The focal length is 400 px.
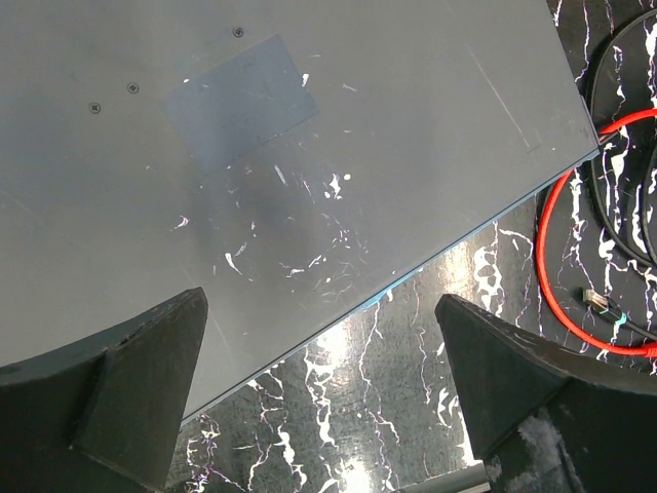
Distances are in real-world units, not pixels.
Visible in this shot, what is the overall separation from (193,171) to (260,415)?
0.637 feet

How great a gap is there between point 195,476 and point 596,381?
32.1cm

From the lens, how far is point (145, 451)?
9.8cm

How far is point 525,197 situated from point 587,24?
172 mm

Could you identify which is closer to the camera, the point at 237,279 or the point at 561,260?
the point at 237,279

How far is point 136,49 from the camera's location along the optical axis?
22.0cm

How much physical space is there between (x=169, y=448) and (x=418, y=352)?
256mm

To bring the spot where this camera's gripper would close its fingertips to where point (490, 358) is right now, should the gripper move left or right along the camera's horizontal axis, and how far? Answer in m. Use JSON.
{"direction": "right", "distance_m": 0.045}

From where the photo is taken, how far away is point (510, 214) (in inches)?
13.35

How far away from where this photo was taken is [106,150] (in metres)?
0.224

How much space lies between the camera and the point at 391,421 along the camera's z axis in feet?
1.119

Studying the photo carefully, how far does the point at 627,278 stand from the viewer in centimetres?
37.9

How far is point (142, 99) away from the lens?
0.736ft

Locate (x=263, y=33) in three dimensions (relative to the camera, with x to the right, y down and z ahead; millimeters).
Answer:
(-39, -128, 234)

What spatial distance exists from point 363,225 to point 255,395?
15.9cm

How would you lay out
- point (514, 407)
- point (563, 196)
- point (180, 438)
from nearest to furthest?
point (514, 407) < point (180, 438) < point (563, 196)

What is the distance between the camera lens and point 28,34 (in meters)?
0.208

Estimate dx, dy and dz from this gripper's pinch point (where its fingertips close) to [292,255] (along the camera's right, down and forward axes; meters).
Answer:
(-0.022, -0.016, 0.108)

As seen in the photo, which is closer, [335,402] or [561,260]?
[335,402]

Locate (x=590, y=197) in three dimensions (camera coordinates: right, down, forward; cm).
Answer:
(23.4, -4.7, 35.6)

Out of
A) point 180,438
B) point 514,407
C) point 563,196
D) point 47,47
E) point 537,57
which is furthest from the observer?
point 563,196

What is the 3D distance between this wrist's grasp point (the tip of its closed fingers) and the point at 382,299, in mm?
180

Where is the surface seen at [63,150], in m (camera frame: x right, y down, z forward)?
(-0.147, -0.055, 0.219)

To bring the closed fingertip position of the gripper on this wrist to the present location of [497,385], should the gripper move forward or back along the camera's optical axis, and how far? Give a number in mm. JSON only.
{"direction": "back", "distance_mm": 47}

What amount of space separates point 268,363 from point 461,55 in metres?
0.240

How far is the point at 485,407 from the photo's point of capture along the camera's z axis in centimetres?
10.9
